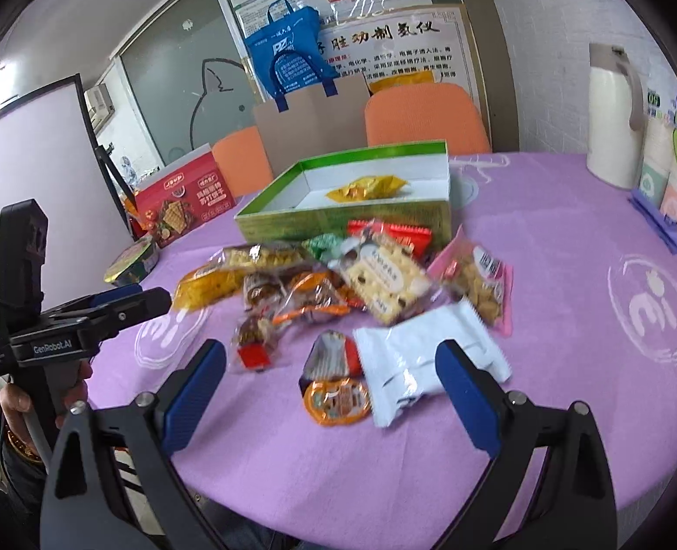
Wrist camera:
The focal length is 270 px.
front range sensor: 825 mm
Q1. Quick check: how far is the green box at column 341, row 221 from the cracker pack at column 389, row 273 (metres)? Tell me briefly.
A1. Around 0.091 metres, point to point.

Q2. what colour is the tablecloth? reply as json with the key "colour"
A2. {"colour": "purple"}

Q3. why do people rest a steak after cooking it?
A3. resting lets the juices settle back into the meat so fewer run out when you cut it.

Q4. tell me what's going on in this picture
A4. a bunch of packaged snacks is spread out on a covered table in front of an open box, with a gripper reaching in and another gripper device held at the left.

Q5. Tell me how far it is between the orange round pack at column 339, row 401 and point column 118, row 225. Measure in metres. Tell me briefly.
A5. I'd say 0.882 metres.

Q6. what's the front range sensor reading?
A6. the front range sensor reads 825 mm.

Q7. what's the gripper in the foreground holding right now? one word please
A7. nothing

